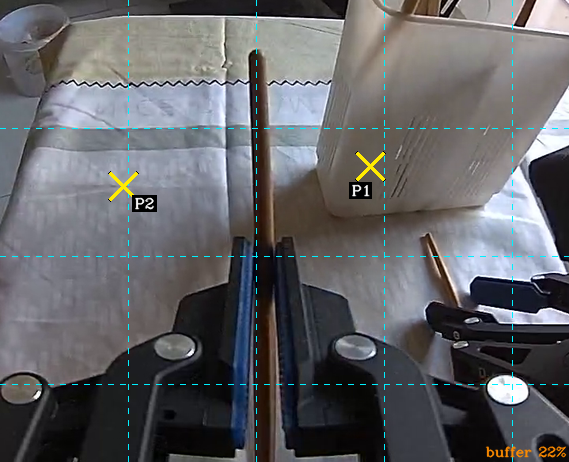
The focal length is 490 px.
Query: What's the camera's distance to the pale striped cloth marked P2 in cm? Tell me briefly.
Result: 31 cm.
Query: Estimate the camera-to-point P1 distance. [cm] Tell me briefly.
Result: It's about 28 cm away.
